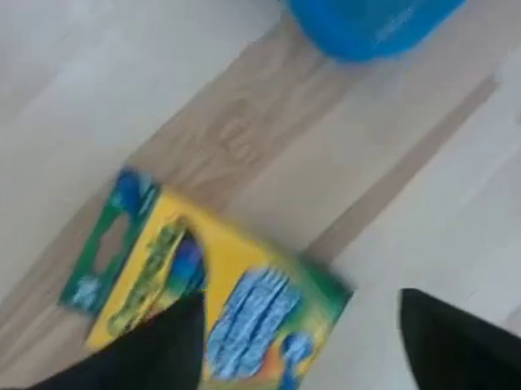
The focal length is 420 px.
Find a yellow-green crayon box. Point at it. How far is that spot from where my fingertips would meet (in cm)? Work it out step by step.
Where the fingertips would meet: pixel (302, 309), depth ~ 11.0 cm
Yellow-green crayon box: pixel (276, 298), depth ~ 18.8 cm
Ahead = object depth - fingertip depth = 18.8 - 11.0 = 7.8 cm
Right of the fingertips ~ -0.5 cm
Down from the fingertips ~ 0.9 cm
Straight-line distance = sqrt(ahead**2 + right**2 + down**2) = sqrt(7.8**2 + (-0.5)**2 + 0.9**2) = 7.9 cm
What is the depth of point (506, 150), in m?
0.23
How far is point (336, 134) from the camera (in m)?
0.21
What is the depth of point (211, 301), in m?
0.18
